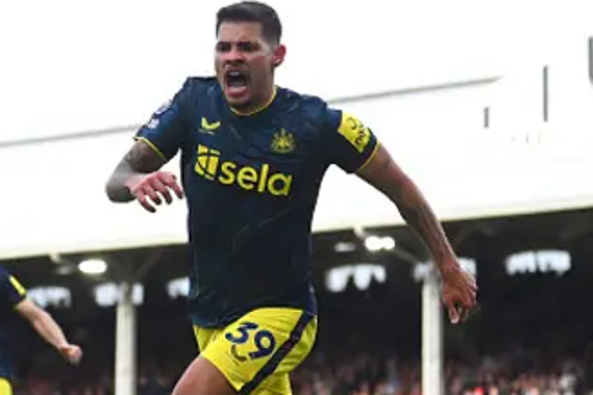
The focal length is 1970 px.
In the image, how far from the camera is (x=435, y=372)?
3871 cm

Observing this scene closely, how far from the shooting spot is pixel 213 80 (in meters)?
8.83

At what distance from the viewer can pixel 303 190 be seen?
862 centimetres

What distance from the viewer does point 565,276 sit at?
4345 centimetres

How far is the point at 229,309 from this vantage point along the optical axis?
28.1ft

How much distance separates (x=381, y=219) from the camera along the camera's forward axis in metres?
39.1

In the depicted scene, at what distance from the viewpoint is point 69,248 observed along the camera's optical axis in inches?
1744

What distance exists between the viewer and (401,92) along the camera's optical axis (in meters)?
44.3

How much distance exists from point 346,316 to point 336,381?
2381mm

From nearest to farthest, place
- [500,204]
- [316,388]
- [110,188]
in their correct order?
1. [110,188]
2. [500,204]
3. [316,388]

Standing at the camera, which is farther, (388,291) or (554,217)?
(388,291)

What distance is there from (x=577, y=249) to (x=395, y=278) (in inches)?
227

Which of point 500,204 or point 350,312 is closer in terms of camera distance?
point 500,204

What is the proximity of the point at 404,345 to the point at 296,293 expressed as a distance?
122 ft

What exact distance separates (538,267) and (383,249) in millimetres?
3472

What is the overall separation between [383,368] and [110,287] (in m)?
7.75

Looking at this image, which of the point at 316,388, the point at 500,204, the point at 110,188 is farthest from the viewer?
the point at 316,388

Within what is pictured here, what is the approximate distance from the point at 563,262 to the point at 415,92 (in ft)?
16.4

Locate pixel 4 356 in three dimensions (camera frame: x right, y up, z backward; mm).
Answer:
(-2188, -1188, -14740)

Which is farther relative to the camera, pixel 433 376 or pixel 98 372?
pixel 98 372

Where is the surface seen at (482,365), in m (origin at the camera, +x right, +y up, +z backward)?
(4.06, -3.66, -42.88)

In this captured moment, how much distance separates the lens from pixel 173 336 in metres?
51.2

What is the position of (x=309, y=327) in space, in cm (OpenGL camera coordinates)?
(6, -57, -869)
